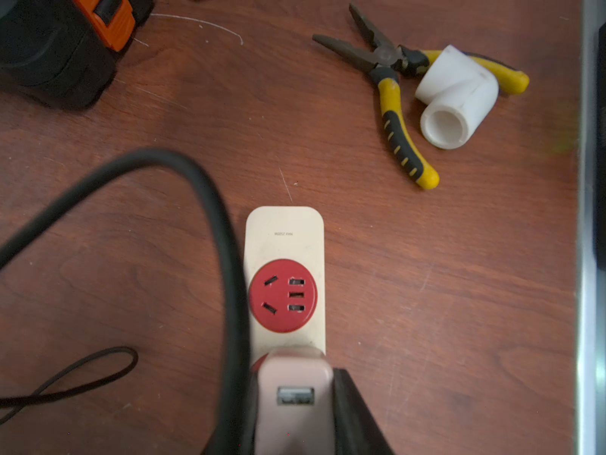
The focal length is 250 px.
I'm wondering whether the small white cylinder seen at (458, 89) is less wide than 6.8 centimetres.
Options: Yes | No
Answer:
Yes
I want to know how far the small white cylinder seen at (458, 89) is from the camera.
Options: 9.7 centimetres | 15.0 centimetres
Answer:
15.0 centimetres
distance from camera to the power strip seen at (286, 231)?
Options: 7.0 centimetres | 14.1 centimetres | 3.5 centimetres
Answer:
14.1 centimetres
